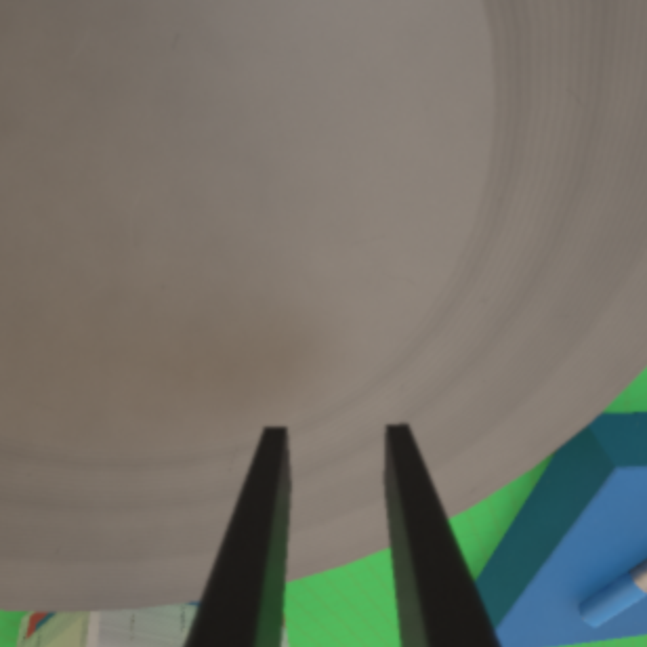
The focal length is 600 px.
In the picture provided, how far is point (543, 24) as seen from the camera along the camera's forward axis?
0.115 meters

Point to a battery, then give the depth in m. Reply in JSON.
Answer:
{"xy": [631, 587], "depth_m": 0.225}

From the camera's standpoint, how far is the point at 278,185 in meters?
0.128

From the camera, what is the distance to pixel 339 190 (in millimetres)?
131

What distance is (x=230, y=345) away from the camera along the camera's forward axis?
15.2 centimetres

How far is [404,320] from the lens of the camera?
0.157 metres

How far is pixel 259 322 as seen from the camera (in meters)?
0.149

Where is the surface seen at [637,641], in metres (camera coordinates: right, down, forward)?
(0.201, 0.203, 0.363)

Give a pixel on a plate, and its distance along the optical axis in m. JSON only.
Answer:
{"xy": [244, 150], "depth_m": 0.122}

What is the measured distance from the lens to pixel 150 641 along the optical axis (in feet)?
0.624

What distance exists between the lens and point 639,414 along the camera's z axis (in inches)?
8.07
